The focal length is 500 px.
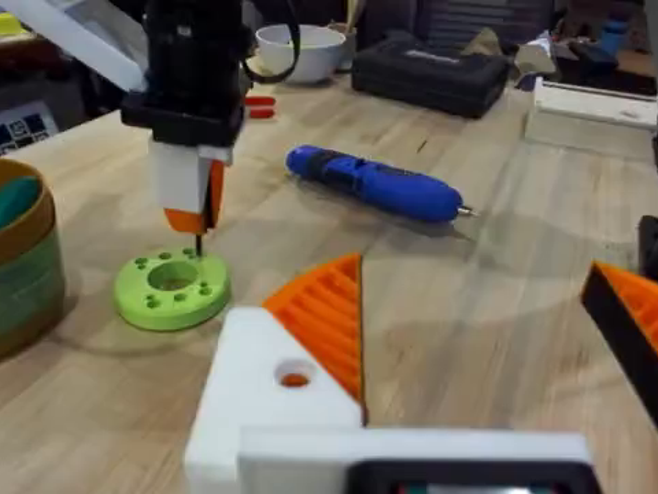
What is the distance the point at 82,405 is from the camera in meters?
0.331

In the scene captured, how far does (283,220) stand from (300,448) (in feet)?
1.399

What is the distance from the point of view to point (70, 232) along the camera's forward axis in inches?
19.26

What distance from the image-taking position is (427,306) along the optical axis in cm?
41.9

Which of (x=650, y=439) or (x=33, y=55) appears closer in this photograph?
(x=650, y=439)

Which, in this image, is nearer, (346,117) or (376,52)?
(346,117)

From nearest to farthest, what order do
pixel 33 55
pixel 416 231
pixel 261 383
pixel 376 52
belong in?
pixel 261 383, pixel 416 231, pixel 376 52, pixel 33 55

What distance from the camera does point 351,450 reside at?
100 mm

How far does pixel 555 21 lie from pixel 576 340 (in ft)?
6.127

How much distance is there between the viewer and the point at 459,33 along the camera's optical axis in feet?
5.520

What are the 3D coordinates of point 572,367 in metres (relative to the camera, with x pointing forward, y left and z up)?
(0.369, -0.185, -0.091)

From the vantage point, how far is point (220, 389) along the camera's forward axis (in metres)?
0.126

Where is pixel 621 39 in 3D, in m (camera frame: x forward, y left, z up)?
(1.576, -0.950, 0.674)

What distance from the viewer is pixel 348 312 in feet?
0.535

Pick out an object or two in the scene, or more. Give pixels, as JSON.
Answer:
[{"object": "white bowl", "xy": [298, 51]}]

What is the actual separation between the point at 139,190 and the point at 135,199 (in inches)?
0.81

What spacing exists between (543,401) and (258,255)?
0.884ft

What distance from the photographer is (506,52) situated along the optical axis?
5.162ft
